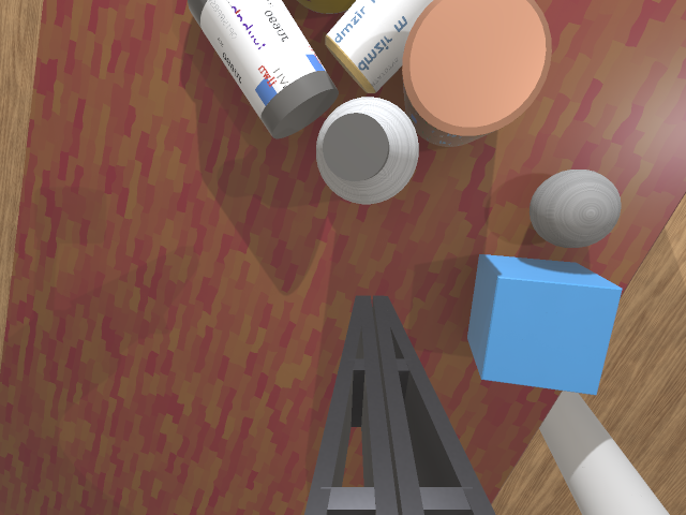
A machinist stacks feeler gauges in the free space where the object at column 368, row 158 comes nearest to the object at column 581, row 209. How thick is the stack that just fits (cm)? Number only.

9.0

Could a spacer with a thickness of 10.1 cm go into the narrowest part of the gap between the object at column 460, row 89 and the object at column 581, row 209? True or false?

false

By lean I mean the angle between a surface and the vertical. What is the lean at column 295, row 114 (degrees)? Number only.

1

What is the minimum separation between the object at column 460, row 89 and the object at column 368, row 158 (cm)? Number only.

0.5

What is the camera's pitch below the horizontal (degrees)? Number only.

74

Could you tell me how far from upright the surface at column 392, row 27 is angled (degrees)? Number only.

67

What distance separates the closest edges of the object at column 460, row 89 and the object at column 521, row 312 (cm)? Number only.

9.1

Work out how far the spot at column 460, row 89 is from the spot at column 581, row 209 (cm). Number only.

12.3

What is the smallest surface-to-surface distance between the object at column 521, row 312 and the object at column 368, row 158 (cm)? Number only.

8.7

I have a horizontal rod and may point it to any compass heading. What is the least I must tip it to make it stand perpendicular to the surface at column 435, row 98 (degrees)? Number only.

90

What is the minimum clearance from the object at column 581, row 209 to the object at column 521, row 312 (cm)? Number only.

1.7

